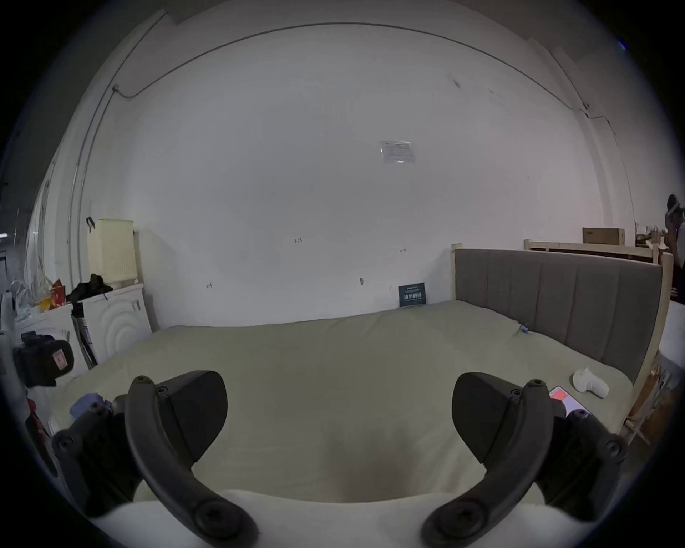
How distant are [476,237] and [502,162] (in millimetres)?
749

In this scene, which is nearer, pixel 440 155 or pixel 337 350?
pixel 337 350

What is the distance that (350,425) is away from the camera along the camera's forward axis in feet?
1.198

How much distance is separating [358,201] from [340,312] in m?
0.661

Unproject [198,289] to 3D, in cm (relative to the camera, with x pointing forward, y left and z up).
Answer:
(112.4, 95.2, -9.9)

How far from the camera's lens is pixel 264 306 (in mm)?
1160

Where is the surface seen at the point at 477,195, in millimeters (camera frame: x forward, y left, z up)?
(1161, -957, 561)

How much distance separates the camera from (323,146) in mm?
1069

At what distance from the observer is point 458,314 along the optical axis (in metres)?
0.857

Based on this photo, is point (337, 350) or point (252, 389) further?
point (337, 350)

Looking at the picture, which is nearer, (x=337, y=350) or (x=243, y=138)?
(x=337, y=350)

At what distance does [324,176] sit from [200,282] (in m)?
1.036

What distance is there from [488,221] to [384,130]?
0.962 metres

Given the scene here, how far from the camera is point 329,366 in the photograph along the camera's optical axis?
2.043 feet

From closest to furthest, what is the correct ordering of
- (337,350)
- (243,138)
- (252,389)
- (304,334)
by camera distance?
(252,389) < (337,350) < (304,334) < (243,138)

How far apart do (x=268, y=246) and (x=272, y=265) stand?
0.115 m

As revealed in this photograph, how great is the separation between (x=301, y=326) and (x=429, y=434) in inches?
32.67

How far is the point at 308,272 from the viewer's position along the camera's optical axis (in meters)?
1.154

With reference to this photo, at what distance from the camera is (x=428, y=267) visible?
119.6 cm

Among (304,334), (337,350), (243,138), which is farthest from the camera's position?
(243,138)

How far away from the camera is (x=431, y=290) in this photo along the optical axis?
121.4 centimetres

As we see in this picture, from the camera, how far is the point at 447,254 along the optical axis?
1.195 metres

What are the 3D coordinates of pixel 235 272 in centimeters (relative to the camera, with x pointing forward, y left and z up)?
(112.7, 65.5, 1.5)
